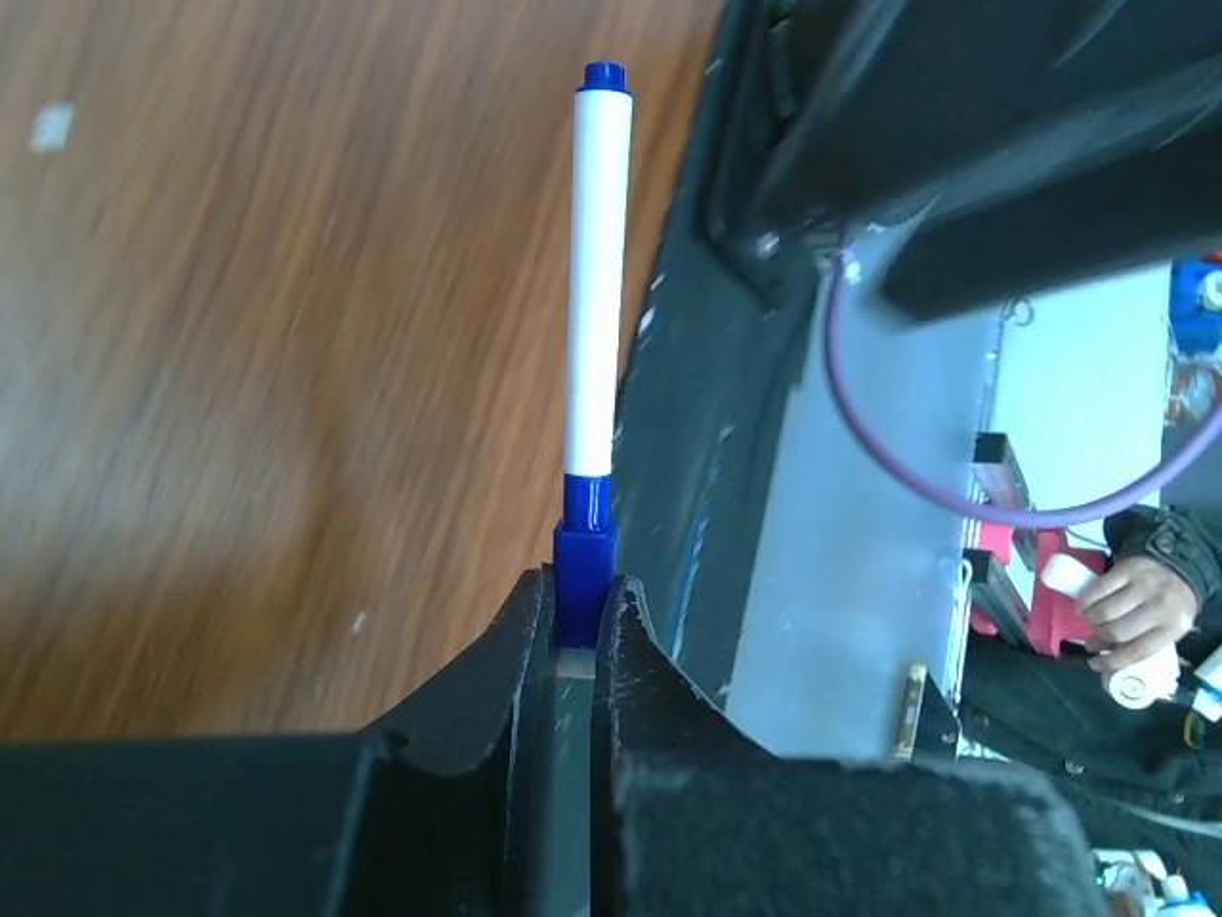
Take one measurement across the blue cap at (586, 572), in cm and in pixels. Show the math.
True span ≈ 2.1 cm
Edges: (586, 532), (586, 646)
Apparent span = 646 - 532 = 114 px
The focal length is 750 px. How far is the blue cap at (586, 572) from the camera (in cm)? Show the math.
Depth = focal length * true span / apparent span = 750 * 2.1 / 114 = 13.8 cm
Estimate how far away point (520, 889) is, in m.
0.089
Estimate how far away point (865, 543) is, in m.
0.457
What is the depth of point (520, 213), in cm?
21.5
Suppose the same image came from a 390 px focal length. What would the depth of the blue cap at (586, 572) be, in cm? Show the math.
Depth = focal length * true span / apparent span = 390 * 2.1 / 114 = 7.2 cm
